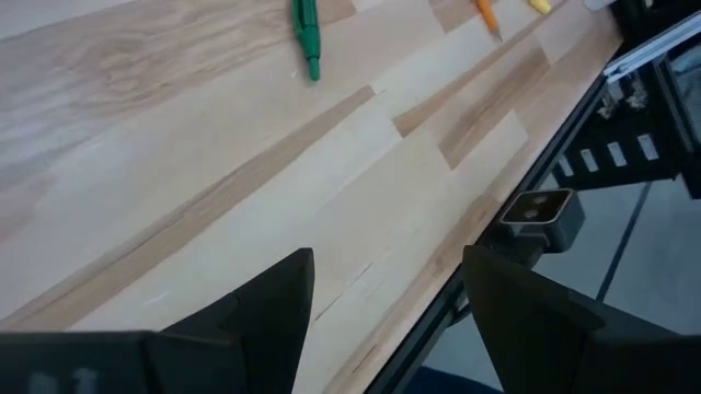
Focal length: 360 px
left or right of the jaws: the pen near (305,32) Left.
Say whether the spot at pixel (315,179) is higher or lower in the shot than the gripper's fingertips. Higher.
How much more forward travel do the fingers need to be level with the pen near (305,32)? 135 millimeters.
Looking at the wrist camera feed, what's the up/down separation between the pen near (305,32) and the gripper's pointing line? 78 millimeters up.
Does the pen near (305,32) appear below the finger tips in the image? No.
